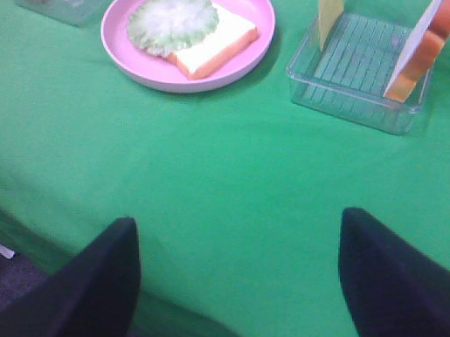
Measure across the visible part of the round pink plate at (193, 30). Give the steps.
True span: about 20.2 cm
Edges: (101, 30), (273, 30)
Span in the image = 273 - 101 = 172 px
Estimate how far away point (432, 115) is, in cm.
45.4
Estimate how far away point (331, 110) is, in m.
0.45
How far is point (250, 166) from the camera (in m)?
0.42
